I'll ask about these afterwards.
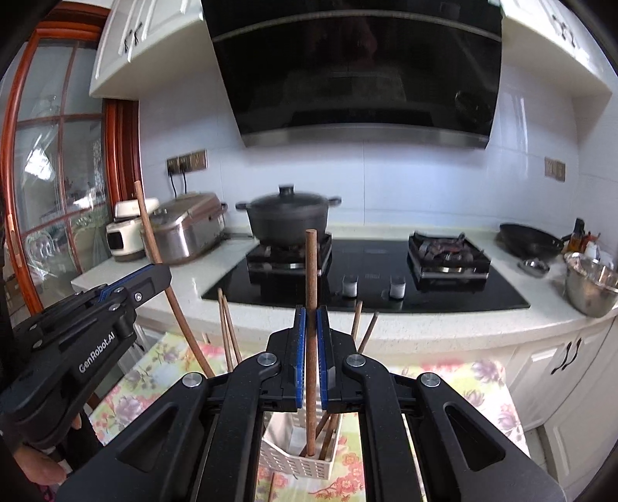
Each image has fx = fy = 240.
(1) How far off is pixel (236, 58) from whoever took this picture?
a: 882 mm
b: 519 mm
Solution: b
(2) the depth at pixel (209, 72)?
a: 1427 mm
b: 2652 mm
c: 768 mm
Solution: c
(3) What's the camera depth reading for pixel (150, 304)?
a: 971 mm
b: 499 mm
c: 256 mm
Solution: b
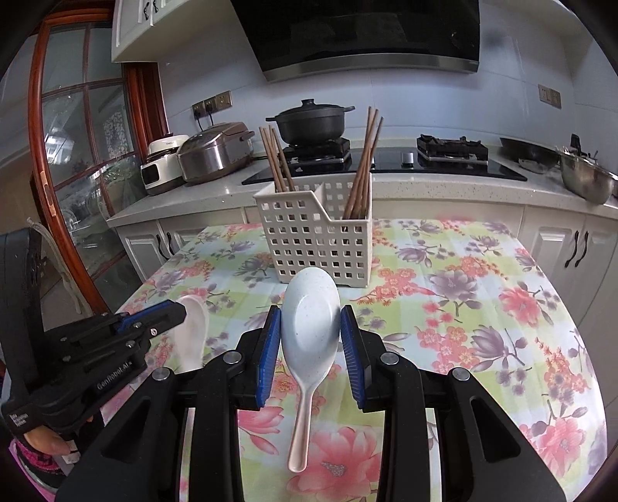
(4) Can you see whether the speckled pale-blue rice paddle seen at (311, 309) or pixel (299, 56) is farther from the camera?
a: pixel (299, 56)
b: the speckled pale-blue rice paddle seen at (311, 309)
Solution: a
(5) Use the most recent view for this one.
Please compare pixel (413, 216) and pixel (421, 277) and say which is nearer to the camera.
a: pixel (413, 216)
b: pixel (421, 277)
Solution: b
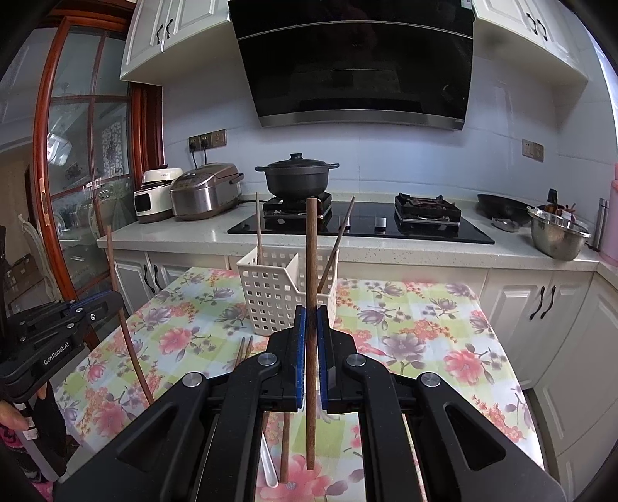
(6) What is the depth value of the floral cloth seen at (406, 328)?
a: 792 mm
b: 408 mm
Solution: b
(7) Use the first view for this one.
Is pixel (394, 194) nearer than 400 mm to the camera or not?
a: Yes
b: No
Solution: b
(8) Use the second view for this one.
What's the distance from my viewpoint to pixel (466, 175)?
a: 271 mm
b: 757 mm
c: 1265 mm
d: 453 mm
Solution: d
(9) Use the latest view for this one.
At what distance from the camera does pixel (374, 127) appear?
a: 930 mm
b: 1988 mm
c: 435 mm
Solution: a
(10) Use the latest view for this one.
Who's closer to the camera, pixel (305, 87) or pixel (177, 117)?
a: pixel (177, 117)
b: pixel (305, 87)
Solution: b
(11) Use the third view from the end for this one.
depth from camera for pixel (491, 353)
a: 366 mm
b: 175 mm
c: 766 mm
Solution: a
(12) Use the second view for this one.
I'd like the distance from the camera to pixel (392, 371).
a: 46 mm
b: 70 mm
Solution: b
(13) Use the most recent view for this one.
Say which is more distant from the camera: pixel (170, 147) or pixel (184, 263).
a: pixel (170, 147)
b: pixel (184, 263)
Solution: a
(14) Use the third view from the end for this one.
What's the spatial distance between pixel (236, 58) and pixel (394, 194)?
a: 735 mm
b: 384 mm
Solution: a
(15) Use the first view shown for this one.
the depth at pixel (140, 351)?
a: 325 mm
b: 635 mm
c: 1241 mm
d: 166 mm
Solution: b
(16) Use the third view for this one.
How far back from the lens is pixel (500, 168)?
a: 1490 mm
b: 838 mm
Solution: b
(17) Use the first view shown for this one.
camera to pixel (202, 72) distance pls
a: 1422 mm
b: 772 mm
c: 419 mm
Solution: b
